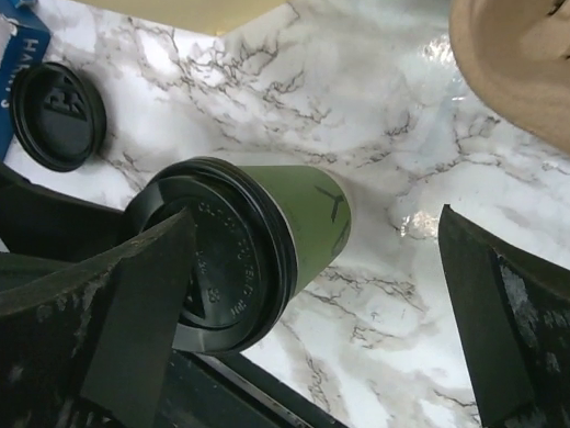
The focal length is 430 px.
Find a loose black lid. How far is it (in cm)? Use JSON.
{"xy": [56, 116], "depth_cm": 37.6}
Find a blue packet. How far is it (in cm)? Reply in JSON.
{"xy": [1, 55], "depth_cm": 36.8}
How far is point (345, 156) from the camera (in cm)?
27.6
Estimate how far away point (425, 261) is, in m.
0.261
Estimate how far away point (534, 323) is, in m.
0.080
